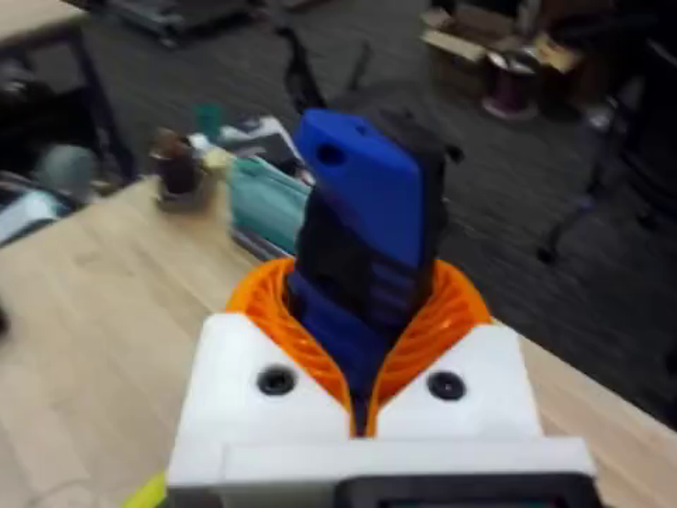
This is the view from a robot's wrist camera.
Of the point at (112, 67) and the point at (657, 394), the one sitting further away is the point at (112, 67).
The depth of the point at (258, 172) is 0.81 meters.
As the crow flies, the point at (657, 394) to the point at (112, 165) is 2.44 meters.
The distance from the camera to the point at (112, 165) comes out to 2.48 meters.
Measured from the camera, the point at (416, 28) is 4.29 meters away.
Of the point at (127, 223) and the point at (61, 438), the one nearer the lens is the point at (61, 438).
